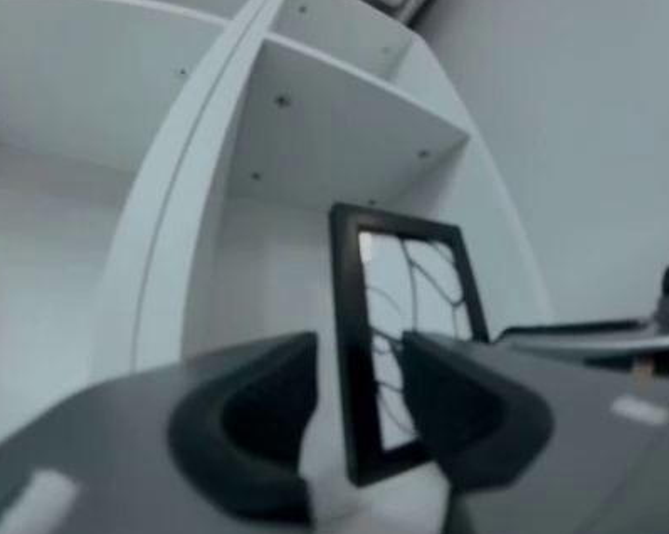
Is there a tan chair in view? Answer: No
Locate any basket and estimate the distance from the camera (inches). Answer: Not in this picture
Depth reading at the spot at pixel (x=533, y=371), in inches? Answer: ~2.3 inches
What margin of depth does the spot at pixel (x=315, y=328) have over the spot at pixel (x=258, y=163), in inches? Answer: ~2.8 inches
How far into the scene is the divider @ (x=184, y=197), counting from the camera, in inches? Answer: ~3.8 inches
